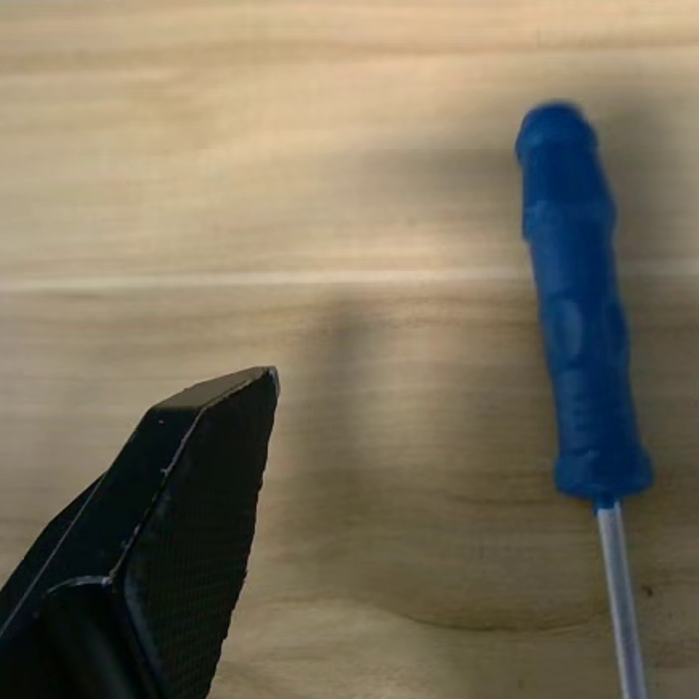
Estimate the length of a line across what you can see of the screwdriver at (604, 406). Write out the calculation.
Physical size ≈ 1.4 cm
Edge pixels: (556, 413), (632, 403)
Size in the image = sqrt((632 - 556)^2 + (413 - 403)^2) = 77 px
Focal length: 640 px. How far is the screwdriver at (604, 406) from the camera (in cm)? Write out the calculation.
Depth = focal length * physical size / size in the image = 640 * 1.4 / 77 = 11.6 cm
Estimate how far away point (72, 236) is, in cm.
16.3
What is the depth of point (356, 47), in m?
0.177
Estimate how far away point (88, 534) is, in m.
0.061
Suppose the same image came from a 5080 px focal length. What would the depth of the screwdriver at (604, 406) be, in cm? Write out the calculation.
Depth = focal length * physical size / size in the image = 5080 * 1.4 / 77 = 92.4 cm
